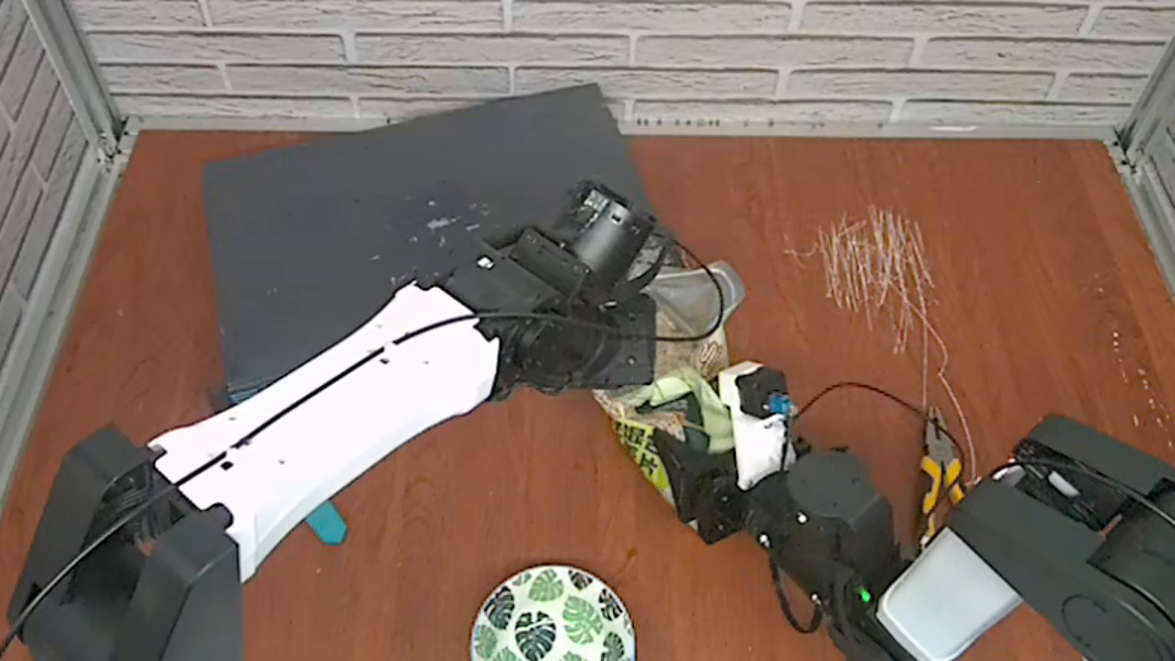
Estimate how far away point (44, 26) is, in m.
1.12
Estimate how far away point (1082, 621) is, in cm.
52.6
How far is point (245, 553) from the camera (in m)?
0.47
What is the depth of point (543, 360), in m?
0.63
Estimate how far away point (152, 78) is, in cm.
122.3
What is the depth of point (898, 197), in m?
1.18
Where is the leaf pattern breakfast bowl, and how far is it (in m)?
(553, 646), 0.858 m
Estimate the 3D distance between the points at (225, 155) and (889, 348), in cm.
74.4
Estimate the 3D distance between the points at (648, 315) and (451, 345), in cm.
21.9
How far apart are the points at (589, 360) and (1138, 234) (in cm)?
72.5
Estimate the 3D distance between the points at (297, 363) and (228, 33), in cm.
73.5
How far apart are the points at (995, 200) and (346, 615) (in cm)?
79.5
